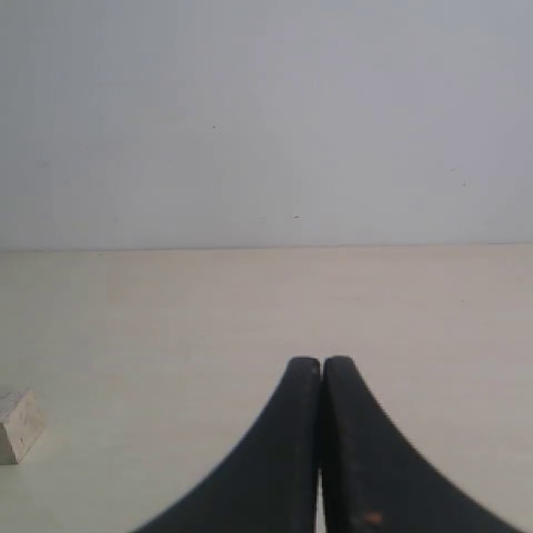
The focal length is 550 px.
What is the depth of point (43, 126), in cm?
69.2
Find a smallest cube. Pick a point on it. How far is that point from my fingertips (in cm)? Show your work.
Where the fingertips would meet: pixel (315, 390), depth ≈ 12.0 cm
Smallest cube: pixel (0, 424), depth ≈ 39.0 cm
Forward = object depth − fingertip depth = 39.0 − 12.0 = 27.0 cm
Right of the fingertips ≈ -22.4 cm
Down from the fingertips ≈ 9.5 cm
Total distance = √(forward² + right² + down²) = √(27.0² + (-22.4)² + 9.5²) = 36.3 cm
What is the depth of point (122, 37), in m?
0.643
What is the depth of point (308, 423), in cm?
8.8
